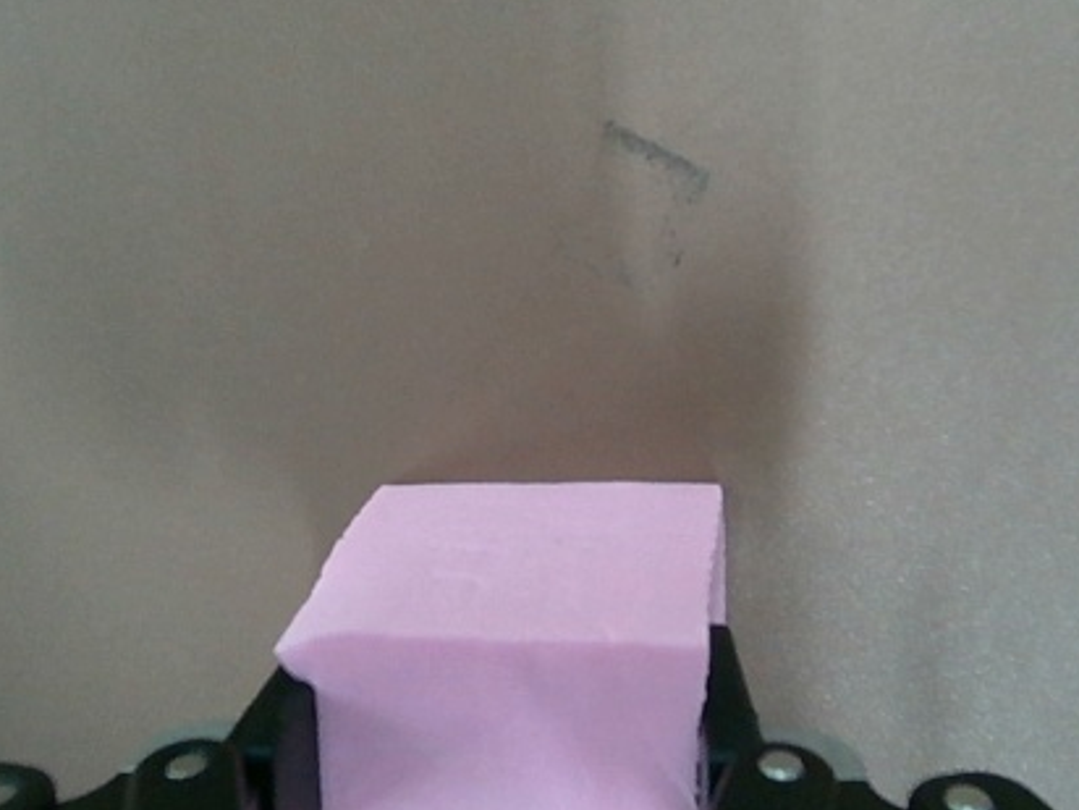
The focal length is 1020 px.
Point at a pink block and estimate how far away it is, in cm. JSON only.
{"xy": [498, 643], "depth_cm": 12.3}
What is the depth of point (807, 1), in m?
0.165
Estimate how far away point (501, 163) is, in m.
0.175
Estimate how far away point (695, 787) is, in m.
0.123
